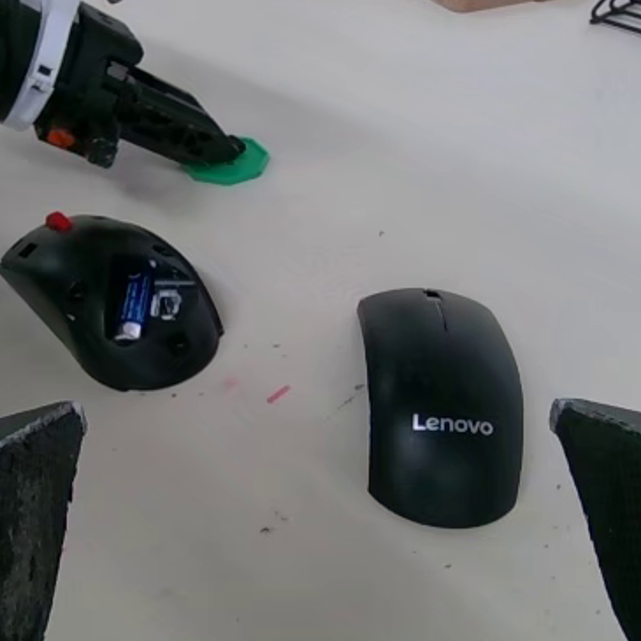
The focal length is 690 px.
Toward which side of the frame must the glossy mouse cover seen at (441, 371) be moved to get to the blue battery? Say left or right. Left
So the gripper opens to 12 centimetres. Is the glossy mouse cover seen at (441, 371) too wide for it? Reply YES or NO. NO
